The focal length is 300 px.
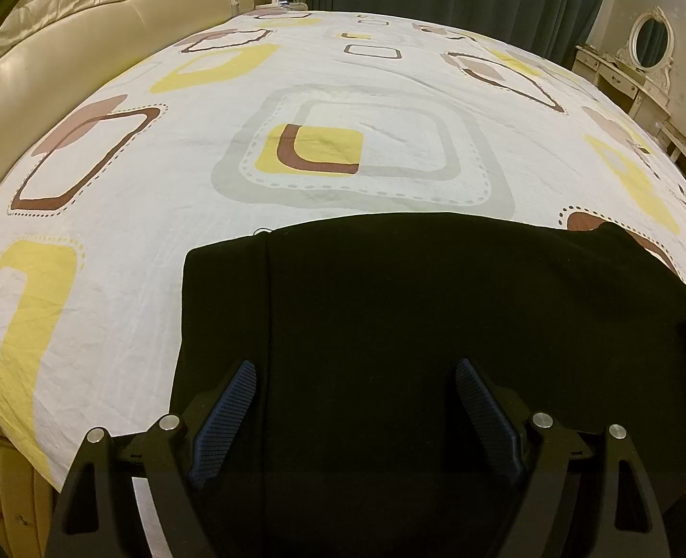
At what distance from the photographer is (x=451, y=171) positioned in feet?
0.704

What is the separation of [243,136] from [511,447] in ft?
0.933

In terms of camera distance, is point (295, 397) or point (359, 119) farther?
point (359, 119)

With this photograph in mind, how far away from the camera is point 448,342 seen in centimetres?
11.8

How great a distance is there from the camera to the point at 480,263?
5.48 inches

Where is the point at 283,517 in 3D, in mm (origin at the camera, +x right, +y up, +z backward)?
(-22, -82, -75)

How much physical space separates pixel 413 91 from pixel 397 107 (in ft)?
0.224

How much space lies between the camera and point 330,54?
16.03 inches

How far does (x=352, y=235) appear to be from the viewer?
14.1 cm

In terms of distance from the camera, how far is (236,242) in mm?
140

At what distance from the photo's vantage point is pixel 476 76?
0.398 m

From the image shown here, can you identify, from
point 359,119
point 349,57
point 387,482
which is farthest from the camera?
point 349,57

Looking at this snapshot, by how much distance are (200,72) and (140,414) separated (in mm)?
527

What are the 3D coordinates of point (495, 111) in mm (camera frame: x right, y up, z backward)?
(199, 223, -306)

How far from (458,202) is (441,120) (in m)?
0.138

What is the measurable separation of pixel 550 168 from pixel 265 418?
1.093ft

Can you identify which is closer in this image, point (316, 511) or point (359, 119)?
point (316, 511)

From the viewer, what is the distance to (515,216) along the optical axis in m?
0.190

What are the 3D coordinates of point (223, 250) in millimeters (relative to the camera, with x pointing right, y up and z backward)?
(-59, 14, -137)

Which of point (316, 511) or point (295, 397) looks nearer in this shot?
point (316, 511)

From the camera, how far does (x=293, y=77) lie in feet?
1.078

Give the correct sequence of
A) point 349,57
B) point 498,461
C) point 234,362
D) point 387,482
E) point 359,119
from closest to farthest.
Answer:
point 498,461 → point 387,482 → point 234,362 → point 359,119 → point 349,57

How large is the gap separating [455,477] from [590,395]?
0.312 feet
